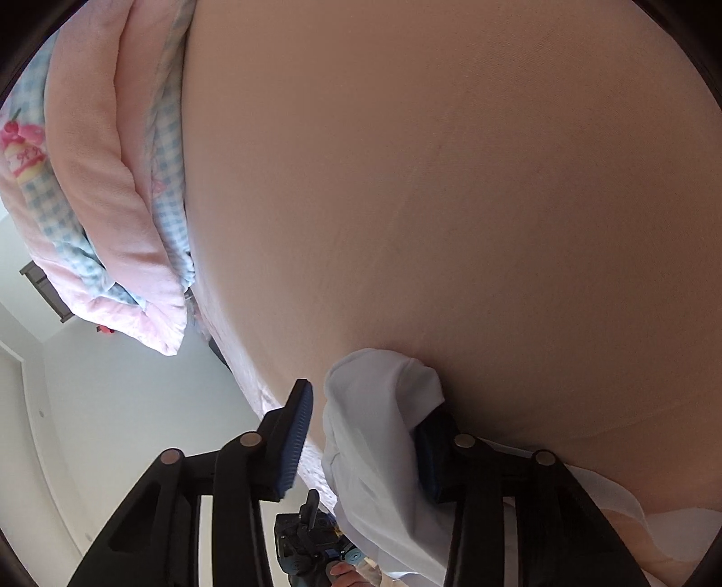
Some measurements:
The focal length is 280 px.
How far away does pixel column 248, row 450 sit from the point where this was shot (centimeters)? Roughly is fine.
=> 7
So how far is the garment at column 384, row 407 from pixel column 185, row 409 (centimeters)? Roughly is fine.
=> 178
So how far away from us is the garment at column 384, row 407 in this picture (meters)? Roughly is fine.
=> 0.08
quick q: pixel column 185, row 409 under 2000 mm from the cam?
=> yes
